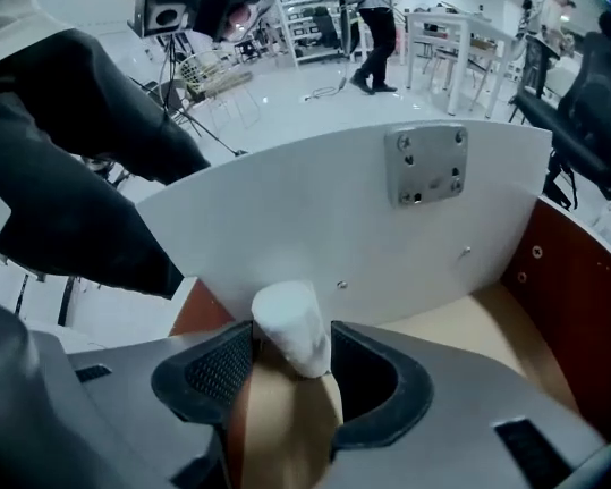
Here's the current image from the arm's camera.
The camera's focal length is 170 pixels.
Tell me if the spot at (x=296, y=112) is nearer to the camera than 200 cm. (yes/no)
Yes

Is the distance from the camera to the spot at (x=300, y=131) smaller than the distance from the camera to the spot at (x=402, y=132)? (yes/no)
No

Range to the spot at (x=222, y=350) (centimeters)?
6.5

